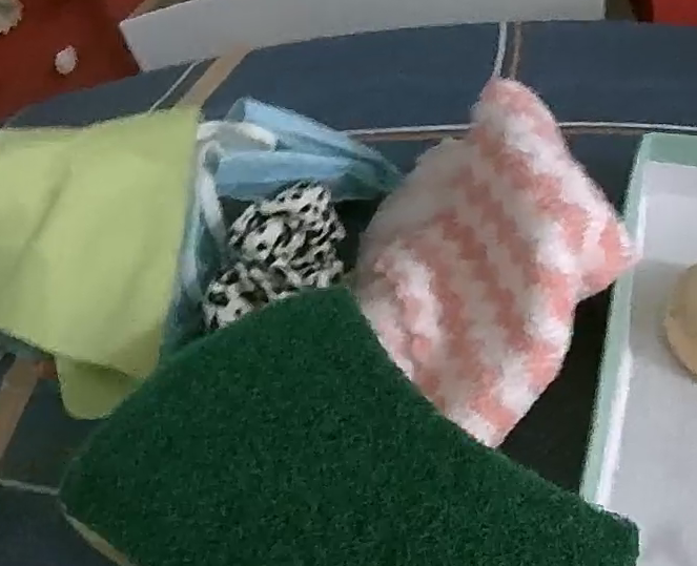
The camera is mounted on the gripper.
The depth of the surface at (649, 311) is 212 millimeters.
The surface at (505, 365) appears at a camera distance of 164 millimeters.
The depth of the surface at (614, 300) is 187 millimeters.
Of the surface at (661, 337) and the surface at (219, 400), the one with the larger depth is the surface at (661, 337).
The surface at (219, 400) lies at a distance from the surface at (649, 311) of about 162 millimeters.
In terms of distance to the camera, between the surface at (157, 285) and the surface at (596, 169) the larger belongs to the surface at (596, 169).
